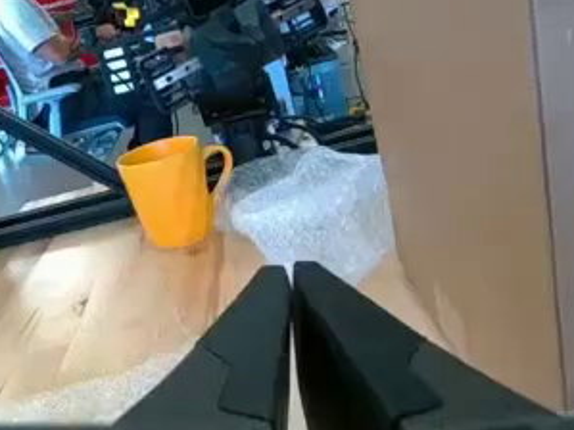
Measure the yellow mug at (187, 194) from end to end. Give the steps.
Real size ≈ 11.1 cm
Endpoints: (165, 138), (205, 238)
Size in the image = √((205 − 165)² + (238 − 138)²) = 108 px
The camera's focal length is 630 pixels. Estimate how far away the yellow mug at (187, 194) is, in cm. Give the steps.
Depth = focal length × real size ÷ size in the image = 630 × 11.1 ÷ 108 = 64.8 cm
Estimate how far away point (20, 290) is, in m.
0.65
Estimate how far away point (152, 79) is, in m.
0.57
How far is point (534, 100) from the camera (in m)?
0.19
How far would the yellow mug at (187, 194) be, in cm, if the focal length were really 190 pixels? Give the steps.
Depth = focal length × real size ÷ size in the image = 190 × 11.1 ÷ 108 = 19.5 cm
